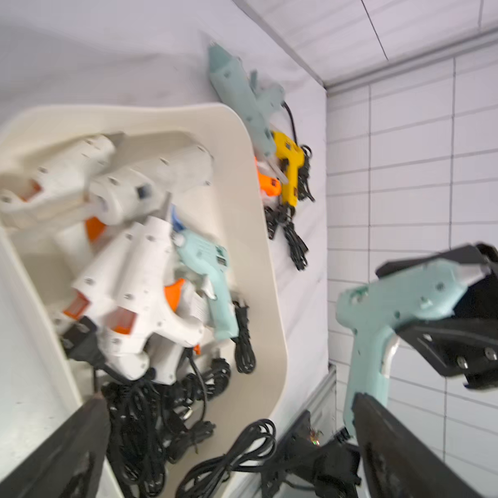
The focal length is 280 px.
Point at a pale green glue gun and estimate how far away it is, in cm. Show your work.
Location: (206, 258)
Endpoints: (193, 232), (238, 334)
Size in pixels = √((238 − 193)² + (334 − 232)²) = 111 px
True size ≈ 12.7 cm
Distance = focal length × true size ÷ size in pixels = 280 × 12.7 ÷ 111 = 32.0 cm
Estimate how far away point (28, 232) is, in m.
0.194
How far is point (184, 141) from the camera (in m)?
0.311
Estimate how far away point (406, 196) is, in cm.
66.2
